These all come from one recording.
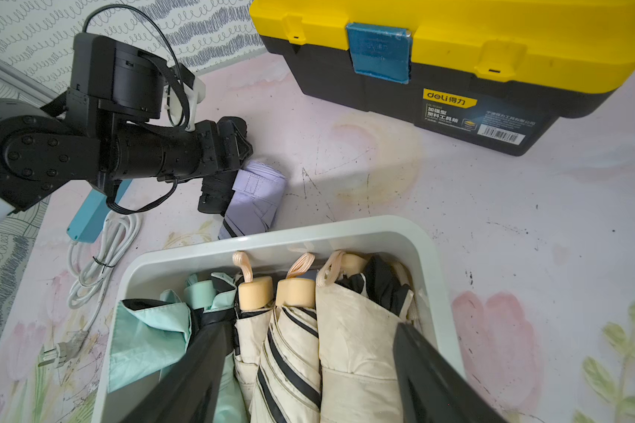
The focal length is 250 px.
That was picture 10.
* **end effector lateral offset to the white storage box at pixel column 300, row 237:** left: 0.6cm
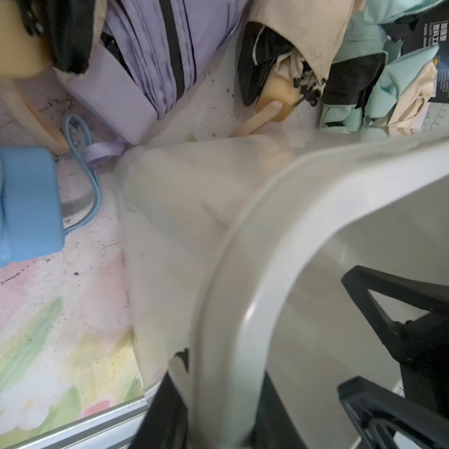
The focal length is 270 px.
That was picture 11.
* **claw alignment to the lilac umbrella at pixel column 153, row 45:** left: 3.2cm, up: 9.9cm
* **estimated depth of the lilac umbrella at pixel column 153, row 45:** 13.6cm
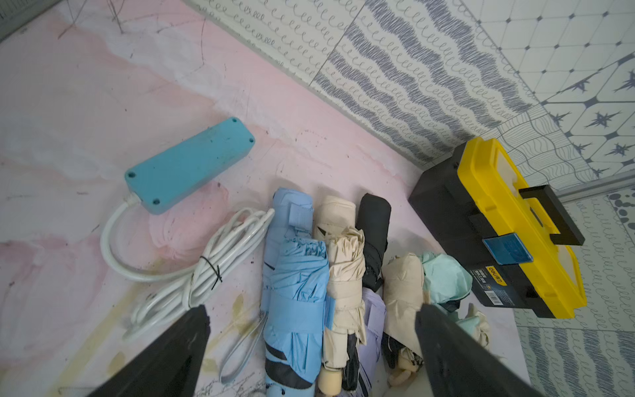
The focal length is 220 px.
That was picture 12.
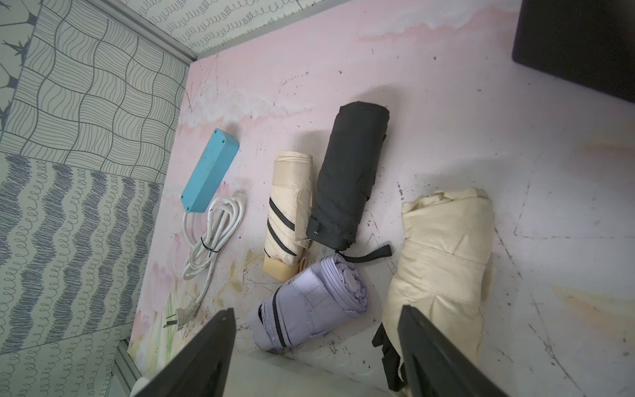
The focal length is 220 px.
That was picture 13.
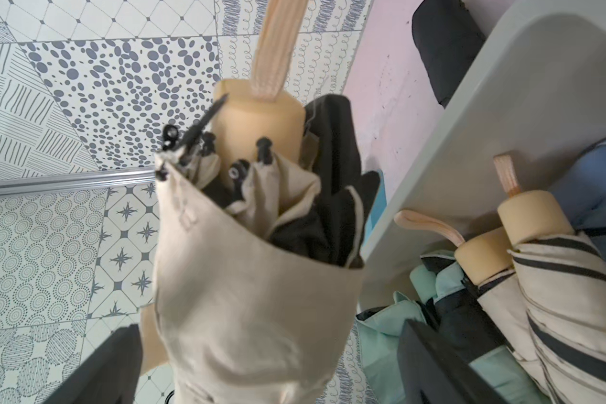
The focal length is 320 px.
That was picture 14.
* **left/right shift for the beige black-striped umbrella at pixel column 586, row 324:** right: 13.4cm
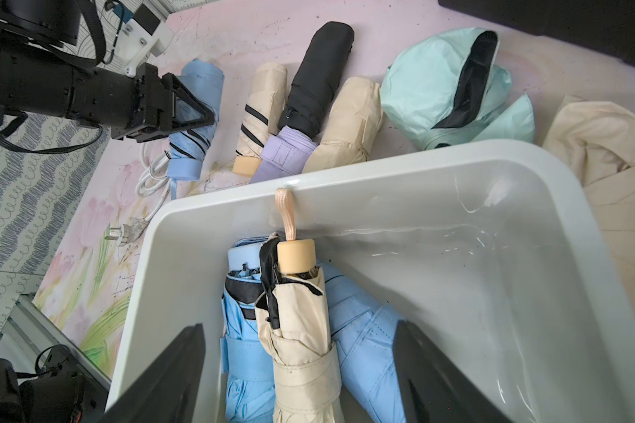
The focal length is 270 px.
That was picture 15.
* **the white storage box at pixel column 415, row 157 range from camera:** 16.0cm
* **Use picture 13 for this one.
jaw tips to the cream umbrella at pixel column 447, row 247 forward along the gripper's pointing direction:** 7.1cm
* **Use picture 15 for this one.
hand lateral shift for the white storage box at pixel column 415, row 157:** right: 7.0cm
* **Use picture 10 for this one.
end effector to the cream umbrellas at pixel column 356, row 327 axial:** 6.5cm
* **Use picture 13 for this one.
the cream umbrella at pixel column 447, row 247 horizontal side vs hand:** right
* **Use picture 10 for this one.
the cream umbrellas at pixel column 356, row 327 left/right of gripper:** right
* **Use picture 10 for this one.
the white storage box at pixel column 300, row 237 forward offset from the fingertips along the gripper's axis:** 10.6cm
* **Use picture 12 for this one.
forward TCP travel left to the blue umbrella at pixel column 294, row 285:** 11.1cm
